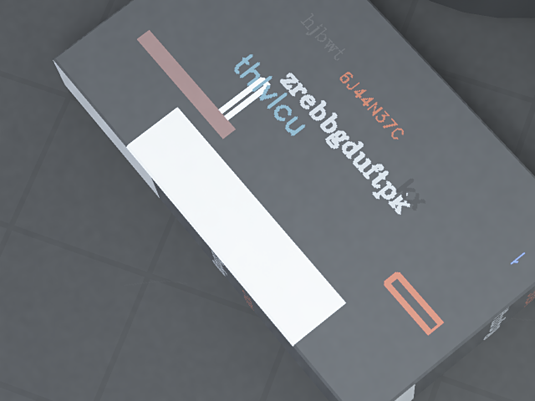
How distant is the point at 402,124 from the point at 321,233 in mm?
44

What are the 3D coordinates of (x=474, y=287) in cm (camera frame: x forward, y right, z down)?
(46.5, 6.2, 2.6)

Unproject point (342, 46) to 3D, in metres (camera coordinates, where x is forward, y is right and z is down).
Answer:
(0.494, 0.024, -0.049)

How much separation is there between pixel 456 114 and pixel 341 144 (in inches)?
1.48

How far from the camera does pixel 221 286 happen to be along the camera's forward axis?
1.621 ft

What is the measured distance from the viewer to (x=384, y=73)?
1.606ft

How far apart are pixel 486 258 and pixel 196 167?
0.09 meters

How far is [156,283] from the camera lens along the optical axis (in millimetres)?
496

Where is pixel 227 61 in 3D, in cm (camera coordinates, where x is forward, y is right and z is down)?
(49.5, -1.3, -4.5)

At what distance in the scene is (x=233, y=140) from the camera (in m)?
0.49

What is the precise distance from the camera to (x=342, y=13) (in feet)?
1.63

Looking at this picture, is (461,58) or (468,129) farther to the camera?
(461,58)

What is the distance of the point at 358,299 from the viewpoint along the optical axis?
46.6 centimetres

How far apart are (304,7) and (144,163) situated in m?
0.07

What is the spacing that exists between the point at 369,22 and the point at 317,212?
0.07 m

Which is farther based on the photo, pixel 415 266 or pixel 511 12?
pixel 511 12

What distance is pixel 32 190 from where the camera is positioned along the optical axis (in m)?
0.51

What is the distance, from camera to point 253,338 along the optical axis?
0.49 metres

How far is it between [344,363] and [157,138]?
0.09 metres

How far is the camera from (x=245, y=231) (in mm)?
475
